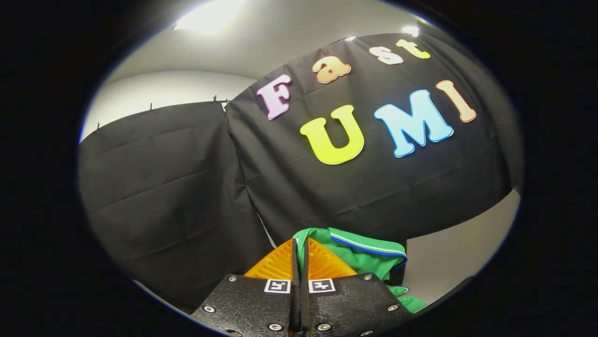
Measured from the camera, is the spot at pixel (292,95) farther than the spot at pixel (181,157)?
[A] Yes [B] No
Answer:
[A]
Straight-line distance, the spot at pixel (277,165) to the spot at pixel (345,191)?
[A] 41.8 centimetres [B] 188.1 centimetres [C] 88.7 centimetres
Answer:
[A]
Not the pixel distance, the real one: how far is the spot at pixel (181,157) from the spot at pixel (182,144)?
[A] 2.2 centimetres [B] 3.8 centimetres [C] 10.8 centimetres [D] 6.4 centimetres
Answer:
[C]
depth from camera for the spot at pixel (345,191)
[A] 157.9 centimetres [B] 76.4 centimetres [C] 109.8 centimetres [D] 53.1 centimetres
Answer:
[B]
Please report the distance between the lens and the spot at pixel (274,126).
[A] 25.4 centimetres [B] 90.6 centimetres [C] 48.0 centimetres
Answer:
[B]
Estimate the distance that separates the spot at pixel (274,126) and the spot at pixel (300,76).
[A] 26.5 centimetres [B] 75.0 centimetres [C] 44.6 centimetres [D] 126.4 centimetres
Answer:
[C]
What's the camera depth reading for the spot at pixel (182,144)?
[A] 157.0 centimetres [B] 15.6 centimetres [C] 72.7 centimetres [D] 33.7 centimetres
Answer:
[C]
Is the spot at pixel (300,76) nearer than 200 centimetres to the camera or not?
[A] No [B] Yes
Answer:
[B]
